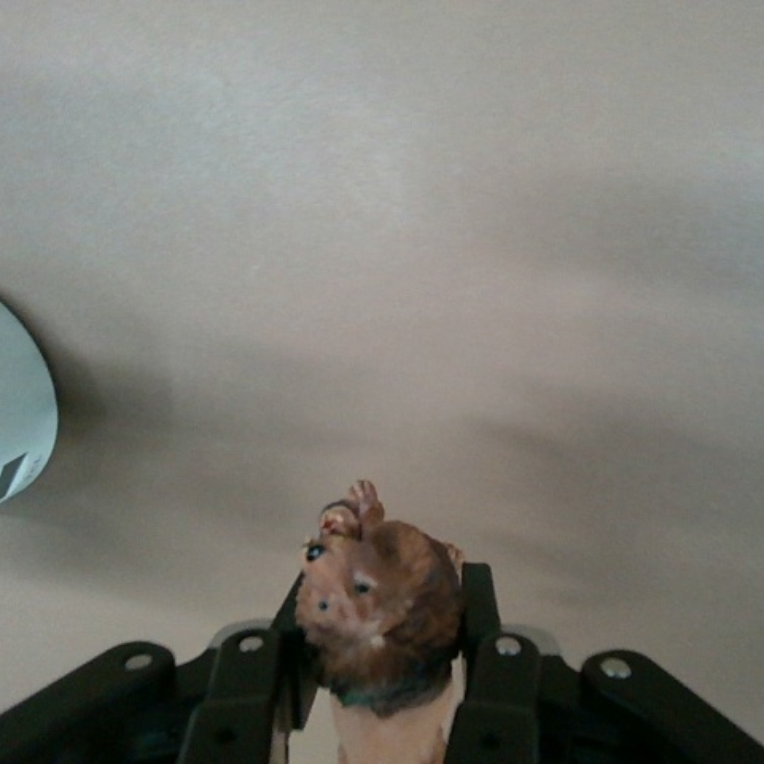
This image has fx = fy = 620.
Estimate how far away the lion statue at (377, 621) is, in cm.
12.1
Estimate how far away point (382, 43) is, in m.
0.22
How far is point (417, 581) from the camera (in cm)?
11.9
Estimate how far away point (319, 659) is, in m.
0.12
